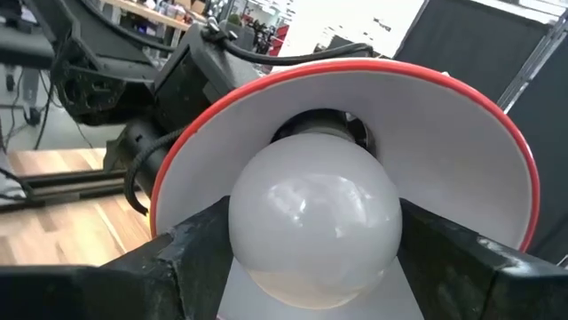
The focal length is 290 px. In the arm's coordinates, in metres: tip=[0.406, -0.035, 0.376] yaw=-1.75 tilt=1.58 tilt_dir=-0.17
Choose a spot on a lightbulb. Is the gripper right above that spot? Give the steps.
Lightbulb: pixel (312, 225)
Going straight down, the gripper lands at: (314, 210)
Error right in the image ≈ -0.007 m
Error up in the image ≈ -0.026 m
Image right, in the arm's axes = (cos(yaw), sin(yaw)) = (cos(-1.75), sin(-1.75)) = (-0.178, -0.984)
Image up, in the arm's axes = (-sin(yaw), cos(yaw)) = (0.984, -0.178)
Move = error right * image right + error up * image up = -0.007 * (-0.178, -0.984) + (-0.026) * (0.984, -0.178) = (-0.024, 0.012) m
Target = tip + move = (0.406, -0.035) + (-0.024, 0.012) = (0.382, -0.023) m
Length of the move = sqrt((-0.024)^2 + 0.012^2) = 0.027 m
Lined up (within 0.02 m)? 0.027 >= 0.02, so no
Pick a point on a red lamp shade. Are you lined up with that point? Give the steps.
Red lamp shade: pixel (461, 141)
Going straight down, the gripper lands at: (314, 210)
Error right in the image ≈ 0.038 m
Error up in the image ≈ 0.003 m
Image right, in the arm's axes = (cos(yaw), sin(yaw)) = (cos(-1.75), sin(-1.75)) = (-0.178, -0.984)
Image up, in the arm's axes = (-sin(yaw), cos(yaw)) = (0.984, -0.178)
Move = error right * image right + error up * image up = 0.038 * (-0.178, -0.984) + 0.003 * (0.984, -0.178) = (-0.004, -0.038) m
Target = tip + move = (0.406, -0.035) + (-0.004, -0.038) = (0.402, -0.073) m
Length of the move = sqrt((-0.004)^2 + (-0.038)^2) = 0.038 m
Lined up (within 0.02 m)? 0.038 >= 0.02, so no
